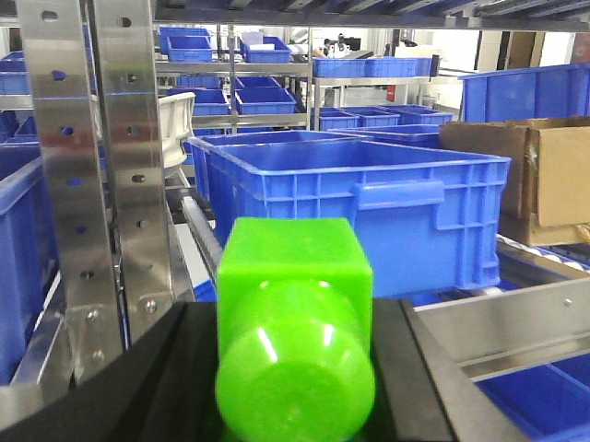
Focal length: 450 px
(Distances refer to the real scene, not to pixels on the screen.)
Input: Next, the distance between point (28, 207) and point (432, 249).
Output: Roughly 46.0 cm in a straight line.
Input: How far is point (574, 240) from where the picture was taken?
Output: Its depth is about 75.0 cm.
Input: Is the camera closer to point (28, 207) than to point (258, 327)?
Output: no
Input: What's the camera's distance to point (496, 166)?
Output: I'd say 54.1 cm.
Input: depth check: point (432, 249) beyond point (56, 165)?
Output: yes
